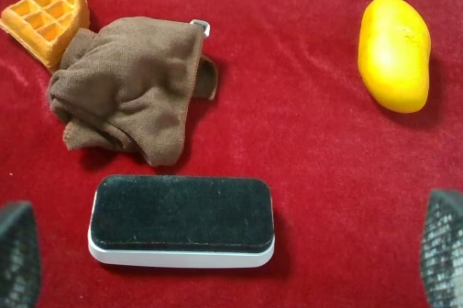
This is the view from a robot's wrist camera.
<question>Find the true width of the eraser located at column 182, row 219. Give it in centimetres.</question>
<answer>5.7 centimetres wide.</answer>
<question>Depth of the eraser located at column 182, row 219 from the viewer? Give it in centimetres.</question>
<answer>Approximately 34.5 centimetres.</answer>
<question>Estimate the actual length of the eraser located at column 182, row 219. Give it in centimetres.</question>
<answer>11.4 centimetres.</answer>
